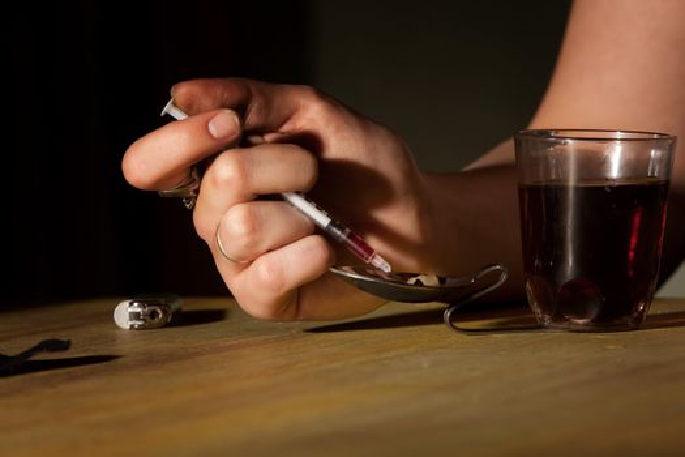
**Question:** Let me know how far beyond the metal spoon at (422,291) the surface at (489,183) sits along the viewing direction. Use inches. Round it.
**Answer:** Roughly 5 in

**Question:** Give me the range from the camera to the syringe. Use inches. Round it.
**Answer:** Roughly 29 in

**Question:** How far is the surface at (543,186) from where the picture was taken, in inches? Round it.
**Answer:** Roughly 28 in

**Question:** What's the camera depth reading for the surface at (542,391), in inches? Round it.
**Answer:** Roughly 24 in

**Question:** I want to know how far the syringe at (316,214) is from the surface at (489,183). Use inches. Round it.
**Answer:** Roughly 7 in

**Question:** At what distance from the camera does the surface at (615,303) appear, in inches? Round it.
**Answer:** Roughly 28 in

**Question:** How distant is the surface at (542,391) from the metal spoon at (422,291), in inches? Round it.
**Answer:** Roughly 6 in

